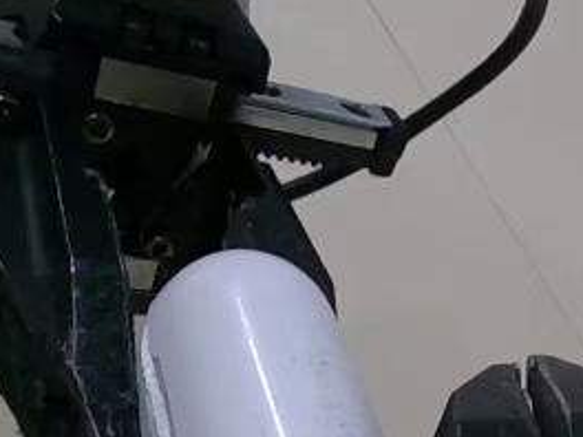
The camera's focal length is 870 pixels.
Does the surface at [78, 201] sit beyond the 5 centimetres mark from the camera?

yes

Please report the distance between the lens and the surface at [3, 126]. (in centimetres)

14.3 centimetres

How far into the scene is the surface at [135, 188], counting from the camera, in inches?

6.4 inches

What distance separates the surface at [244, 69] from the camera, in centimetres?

16.0 centimetres

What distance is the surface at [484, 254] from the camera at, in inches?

15.4 inches

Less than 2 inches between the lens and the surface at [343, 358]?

no

